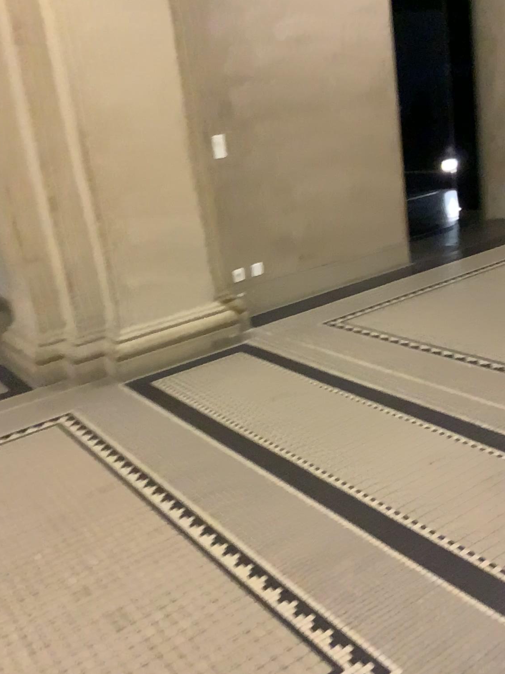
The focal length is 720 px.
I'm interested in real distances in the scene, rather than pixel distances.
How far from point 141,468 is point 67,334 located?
1.44 meters

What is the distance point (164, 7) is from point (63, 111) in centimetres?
80

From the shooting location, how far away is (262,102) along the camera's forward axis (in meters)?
4.75

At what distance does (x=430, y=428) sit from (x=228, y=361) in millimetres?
1454

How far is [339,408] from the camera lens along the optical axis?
10.8ft

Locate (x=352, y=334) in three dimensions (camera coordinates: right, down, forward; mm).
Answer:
(593, -17, 4215)

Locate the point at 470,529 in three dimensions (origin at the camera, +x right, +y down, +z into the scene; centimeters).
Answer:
(69, 60, 227)

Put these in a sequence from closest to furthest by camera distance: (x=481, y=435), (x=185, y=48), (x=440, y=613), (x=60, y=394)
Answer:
(x=440, y=613) < (x=481, y=435) < (x=60, y=394) < (x=185, y=48)

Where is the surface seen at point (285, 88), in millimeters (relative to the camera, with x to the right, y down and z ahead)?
(228, -1710, 4852)

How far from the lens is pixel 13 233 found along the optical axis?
4212mm

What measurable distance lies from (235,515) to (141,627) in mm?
575

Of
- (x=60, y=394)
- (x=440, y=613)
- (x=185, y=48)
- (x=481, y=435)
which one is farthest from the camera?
(x=185, y=48)

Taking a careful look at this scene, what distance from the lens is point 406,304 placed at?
463cm

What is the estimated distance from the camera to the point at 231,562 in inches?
90.6

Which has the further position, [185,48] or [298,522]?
[185,48]

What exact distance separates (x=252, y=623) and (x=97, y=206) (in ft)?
8.47

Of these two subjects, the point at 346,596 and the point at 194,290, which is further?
the point at 194,290

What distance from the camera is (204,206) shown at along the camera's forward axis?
4.39 meters

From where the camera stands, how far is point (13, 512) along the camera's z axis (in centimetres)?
283

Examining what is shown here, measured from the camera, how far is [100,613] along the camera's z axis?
2.16 metres

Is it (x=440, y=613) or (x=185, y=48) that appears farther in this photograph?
(x=185, y=48)

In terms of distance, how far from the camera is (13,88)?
12.5ft

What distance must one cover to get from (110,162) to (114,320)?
0.89 meters
